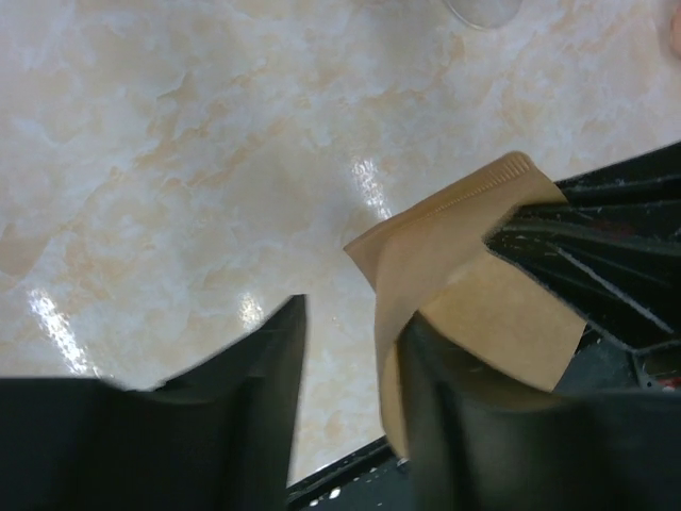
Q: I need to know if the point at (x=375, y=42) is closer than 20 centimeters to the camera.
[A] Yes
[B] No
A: B
